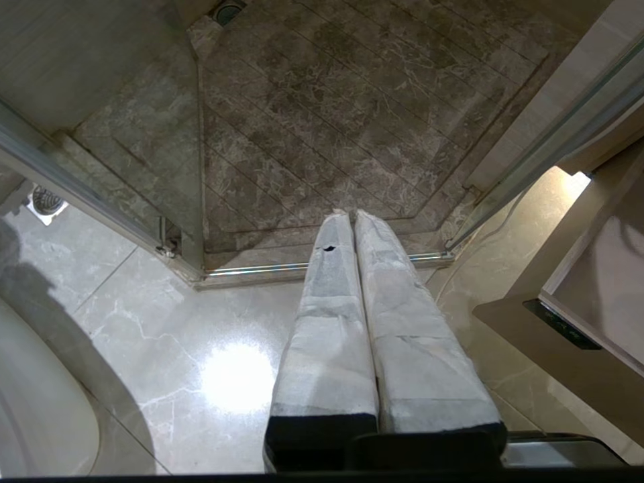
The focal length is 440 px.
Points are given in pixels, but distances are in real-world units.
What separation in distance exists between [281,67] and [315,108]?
155 millimetres

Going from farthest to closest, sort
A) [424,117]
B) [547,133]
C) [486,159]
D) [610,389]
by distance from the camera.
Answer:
[424,117] → [486,159] → [547,133] → [610,389]

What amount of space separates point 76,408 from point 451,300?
856 mm

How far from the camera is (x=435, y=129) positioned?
3.726ft

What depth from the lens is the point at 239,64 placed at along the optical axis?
118.8 cm

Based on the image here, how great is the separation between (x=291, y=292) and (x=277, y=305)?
0.150 feet

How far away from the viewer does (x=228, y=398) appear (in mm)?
980

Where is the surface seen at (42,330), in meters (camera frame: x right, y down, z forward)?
(-0.657, 0.210, 1.010)

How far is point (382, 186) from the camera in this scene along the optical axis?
1092 millimetres

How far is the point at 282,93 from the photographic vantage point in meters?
1.162

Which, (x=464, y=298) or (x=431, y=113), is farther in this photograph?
(x=431, y=113)

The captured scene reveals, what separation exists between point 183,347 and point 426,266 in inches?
23.53

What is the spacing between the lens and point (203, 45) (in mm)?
1205

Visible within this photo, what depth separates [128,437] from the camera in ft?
3.144

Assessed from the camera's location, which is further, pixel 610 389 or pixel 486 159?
pixel 486 159

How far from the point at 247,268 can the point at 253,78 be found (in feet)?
1.722

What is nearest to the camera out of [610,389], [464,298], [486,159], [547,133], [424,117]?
[610,389]

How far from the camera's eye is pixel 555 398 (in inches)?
38.98

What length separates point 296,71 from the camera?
118.1 centimetres

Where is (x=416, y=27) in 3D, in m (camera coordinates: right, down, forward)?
(0.259, -0.588, 1.220)

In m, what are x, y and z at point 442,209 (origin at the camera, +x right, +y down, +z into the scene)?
(0.294, -0.076, 1.079)

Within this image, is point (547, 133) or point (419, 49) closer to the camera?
point (547, 133)

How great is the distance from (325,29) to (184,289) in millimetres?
798
